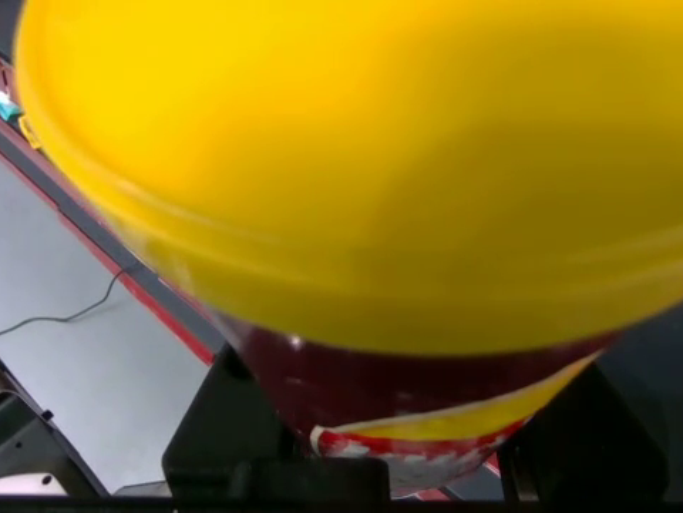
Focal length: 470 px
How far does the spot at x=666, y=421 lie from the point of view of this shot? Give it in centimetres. approximately 23.9 centimetres
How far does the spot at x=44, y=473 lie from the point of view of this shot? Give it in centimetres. approximately 40.5 centimetres
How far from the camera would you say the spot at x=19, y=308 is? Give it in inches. approximately 57.2 inches
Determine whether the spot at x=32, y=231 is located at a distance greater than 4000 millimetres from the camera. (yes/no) no
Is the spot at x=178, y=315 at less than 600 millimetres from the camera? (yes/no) no
